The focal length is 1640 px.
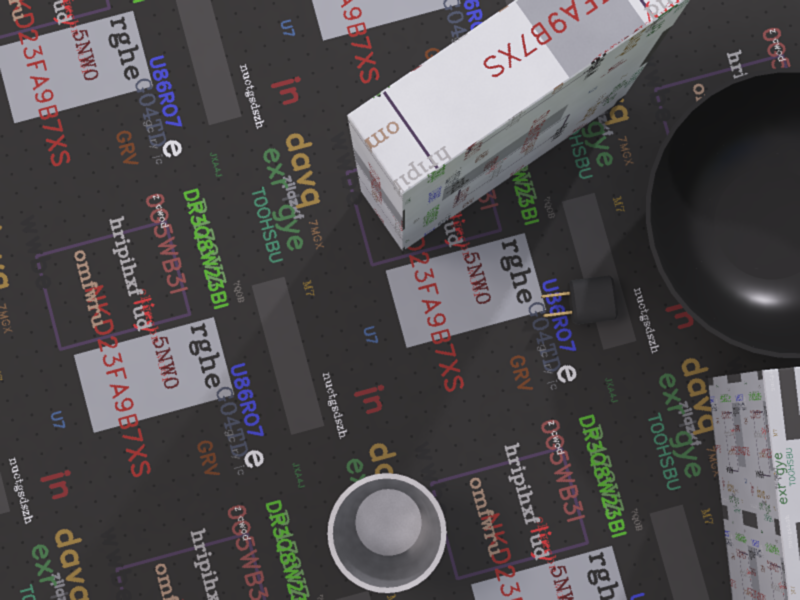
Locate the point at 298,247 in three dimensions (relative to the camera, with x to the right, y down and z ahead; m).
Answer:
(-0.068, -0.035, 1.098)

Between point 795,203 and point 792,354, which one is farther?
point 795,203

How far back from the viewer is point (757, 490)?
3.179 feet

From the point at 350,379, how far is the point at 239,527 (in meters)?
0.12

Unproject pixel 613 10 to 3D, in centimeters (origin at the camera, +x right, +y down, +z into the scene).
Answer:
(10.8, -14.7, 82.9)

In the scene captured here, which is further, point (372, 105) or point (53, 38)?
point (53, 38)

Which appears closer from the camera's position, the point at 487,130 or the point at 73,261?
the point at 487,130

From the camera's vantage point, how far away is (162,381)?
1.09 metres

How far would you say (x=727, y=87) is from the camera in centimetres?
104.2

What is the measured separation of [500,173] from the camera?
40.89 inches

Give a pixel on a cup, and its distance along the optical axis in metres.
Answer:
(386,533), 1.080 metres

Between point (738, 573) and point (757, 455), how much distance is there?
0.408ft

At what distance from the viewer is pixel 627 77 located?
99.5cm

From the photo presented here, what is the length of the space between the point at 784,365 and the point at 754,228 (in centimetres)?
9.4

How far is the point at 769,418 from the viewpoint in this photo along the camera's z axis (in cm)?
92.3

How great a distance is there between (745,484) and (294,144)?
0.37 metres

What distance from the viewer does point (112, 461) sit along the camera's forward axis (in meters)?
1.09

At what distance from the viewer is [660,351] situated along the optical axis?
1.09 metres
